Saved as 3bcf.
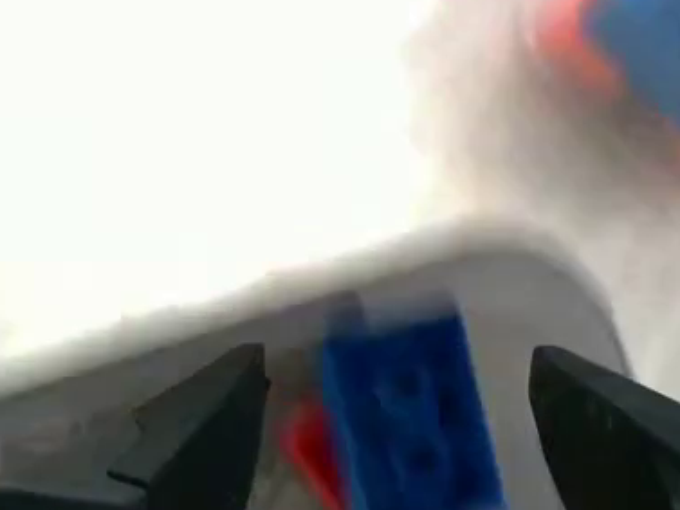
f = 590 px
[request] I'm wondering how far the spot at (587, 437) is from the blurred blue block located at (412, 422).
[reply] 49 mm
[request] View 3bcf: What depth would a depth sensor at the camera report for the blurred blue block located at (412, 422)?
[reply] 128 mm
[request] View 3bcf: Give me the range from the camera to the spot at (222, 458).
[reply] 80 mm
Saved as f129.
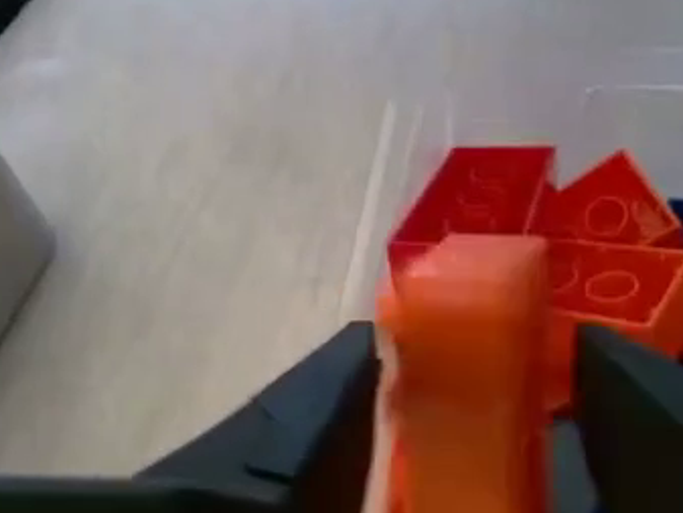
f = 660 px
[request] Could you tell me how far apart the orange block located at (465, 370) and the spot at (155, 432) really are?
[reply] 169 mm
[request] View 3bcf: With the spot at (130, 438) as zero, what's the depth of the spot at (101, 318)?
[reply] 89 mm
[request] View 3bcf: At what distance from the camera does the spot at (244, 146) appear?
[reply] 176 mm
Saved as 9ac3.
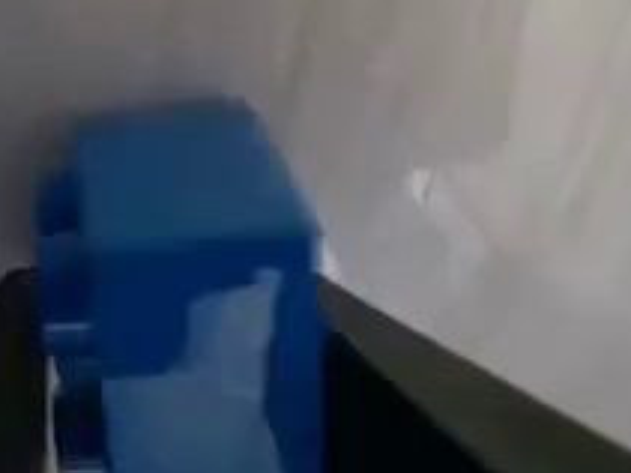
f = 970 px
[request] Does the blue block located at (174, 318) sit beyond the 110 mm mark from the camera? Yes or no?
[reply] No
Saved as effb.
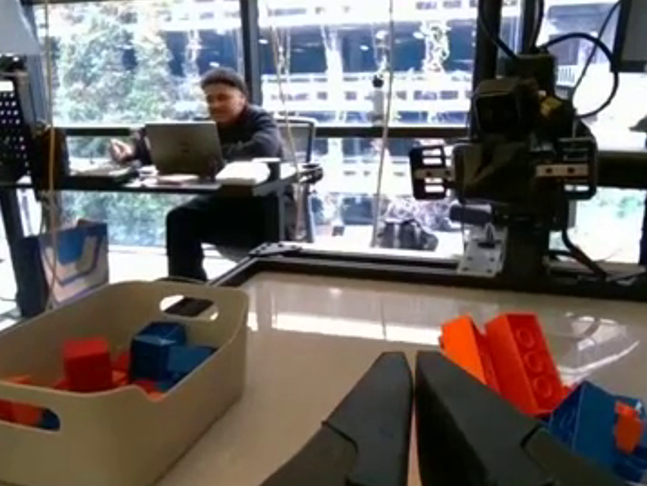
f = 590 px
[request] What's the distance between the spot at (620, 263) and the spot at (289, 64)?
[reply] 2742 mm
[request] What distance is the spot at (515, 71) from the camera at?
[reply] 607 mm
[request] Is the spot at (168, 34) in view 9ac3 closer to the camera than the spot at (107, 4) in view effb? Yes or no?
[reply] Yes
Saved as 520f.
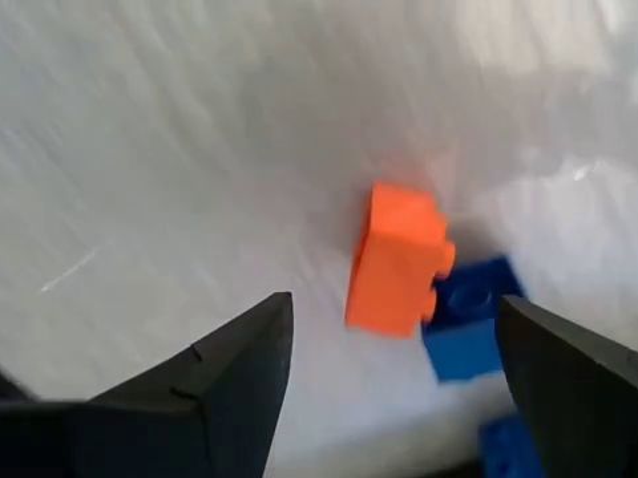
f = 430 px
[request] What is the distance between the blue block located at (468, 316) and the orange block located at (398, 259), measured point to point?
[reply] 32 mm
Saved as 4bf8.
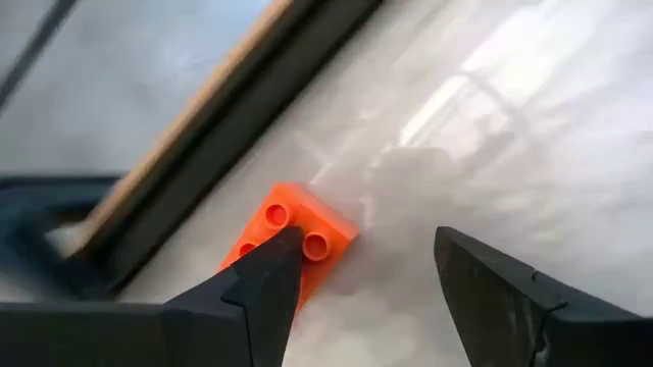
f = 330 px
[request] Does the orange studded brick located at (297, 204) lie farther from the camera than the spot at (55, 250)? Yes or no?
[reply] No
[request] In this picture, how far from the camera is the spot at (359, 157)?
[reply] 123 mm
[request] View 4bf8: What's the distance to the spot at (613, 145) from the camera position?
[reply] 106 mm
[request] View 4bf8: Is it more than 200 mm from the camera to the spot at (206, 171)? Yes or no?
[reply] No
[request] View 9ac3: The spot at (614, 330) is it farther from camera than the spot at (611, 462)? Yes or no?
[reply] Yes
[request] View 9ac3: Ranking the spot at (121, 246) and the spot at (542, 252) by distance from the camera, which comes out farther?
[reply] The spot at (542, 252)
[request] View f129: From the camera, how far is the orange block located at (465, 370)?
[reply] 98 mm
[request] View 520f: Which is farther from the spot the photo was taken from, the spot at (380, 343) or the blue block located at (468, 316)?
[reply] The spot at (380, 343)
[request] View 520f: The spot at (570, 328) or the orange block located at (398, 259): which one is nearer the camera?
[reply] The spot at (570, 328)
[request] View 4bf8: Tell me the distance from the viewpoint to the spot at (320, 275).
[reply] 107 mm
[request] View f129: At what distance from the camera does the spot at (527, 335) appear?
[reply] 99 mm
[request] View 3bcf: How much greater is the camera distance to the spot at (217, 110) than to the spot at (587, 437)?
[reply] 92 mm
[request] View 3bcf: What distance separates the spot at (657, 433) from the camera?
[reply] 70 mm
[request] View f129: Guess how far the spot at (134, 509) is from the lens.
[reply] 37 mm
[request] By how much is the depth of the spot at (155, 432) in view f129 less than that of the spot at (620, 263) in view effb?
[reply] 540 mm
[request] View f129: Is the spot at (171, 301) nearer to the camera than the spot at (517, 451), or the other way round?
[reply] The spot at (517, 451)
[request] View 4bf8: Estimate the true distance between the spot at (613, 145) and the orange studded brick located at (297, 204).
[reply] 104 mm
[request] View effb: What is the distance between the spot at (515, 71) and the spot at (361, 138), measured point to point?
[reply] 2669 mm
